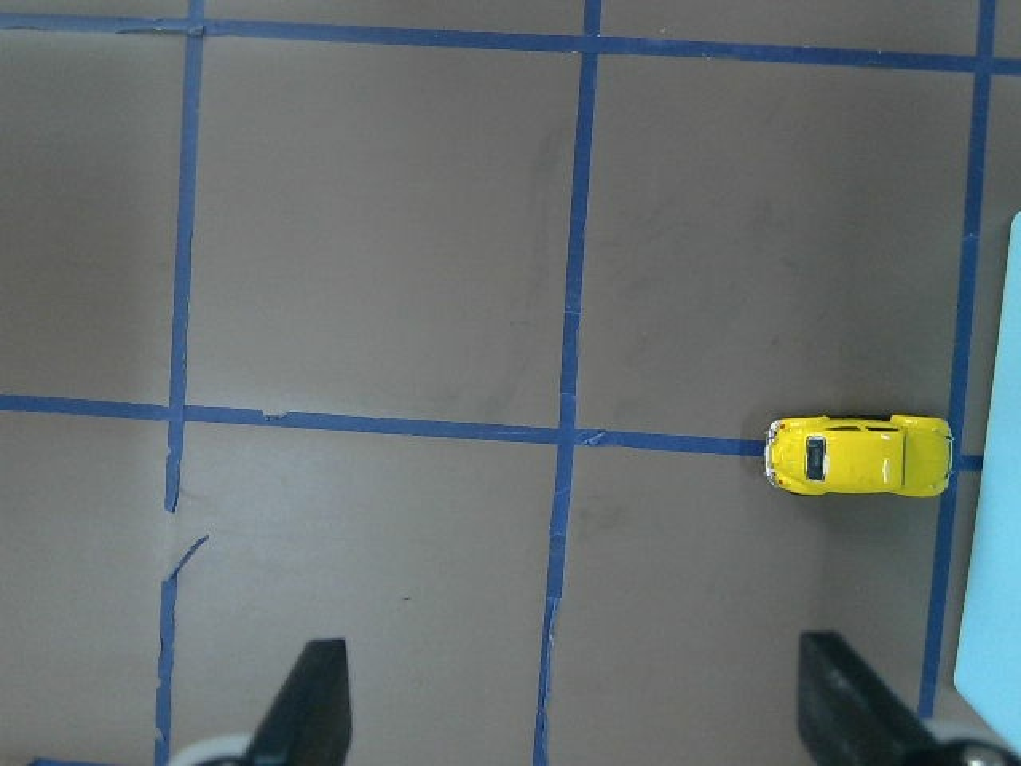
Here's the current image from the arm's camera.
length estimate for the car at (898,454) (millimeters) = 104
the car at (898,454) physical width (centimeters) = 4.4
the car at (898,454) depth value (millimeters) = 417
